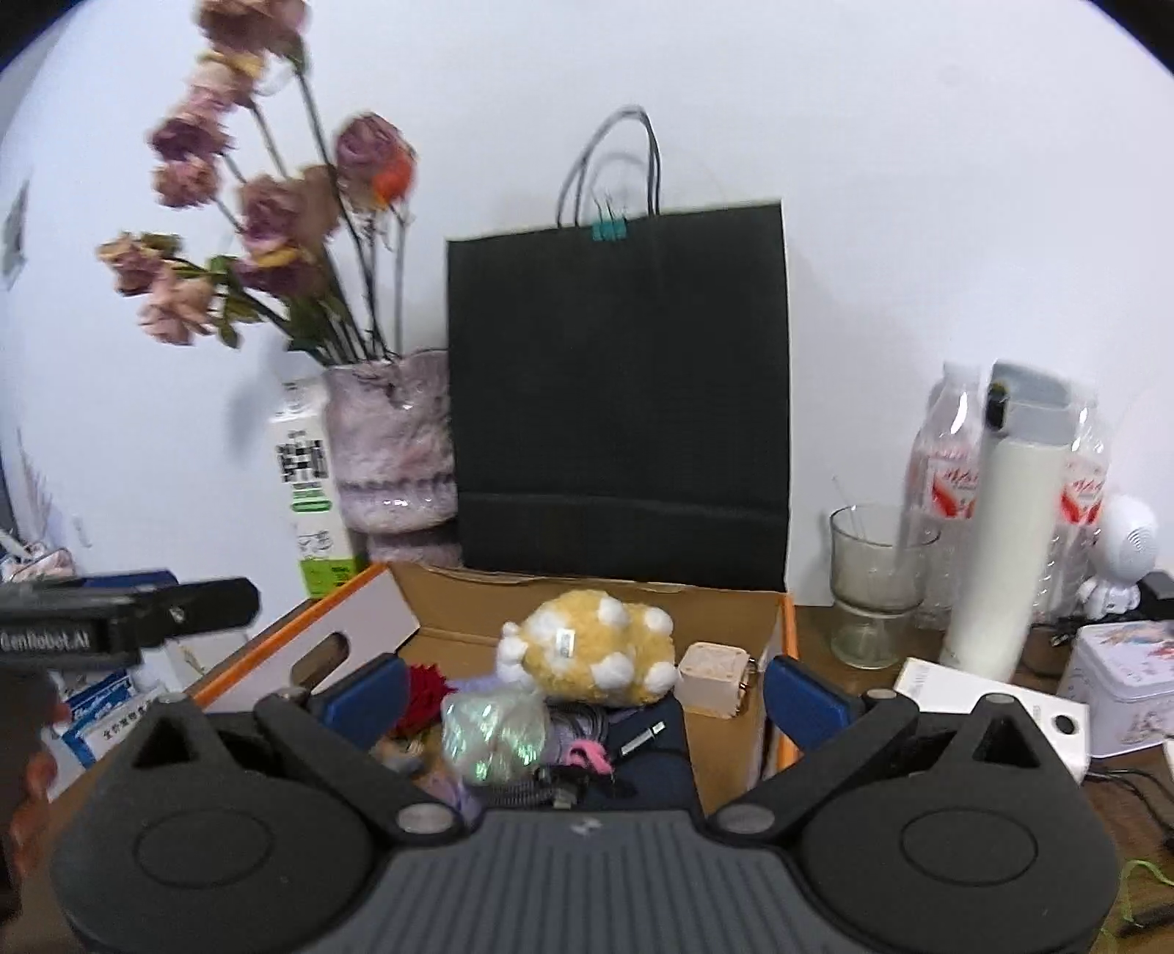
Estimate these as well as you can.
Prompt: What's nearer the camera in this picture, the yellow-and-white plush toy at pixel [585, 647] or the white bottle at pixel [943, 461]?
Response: It's the yellow-and-white plush toy.

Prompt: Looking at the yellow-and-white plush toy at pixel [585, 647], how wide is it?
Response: Something like 5 centimeters.

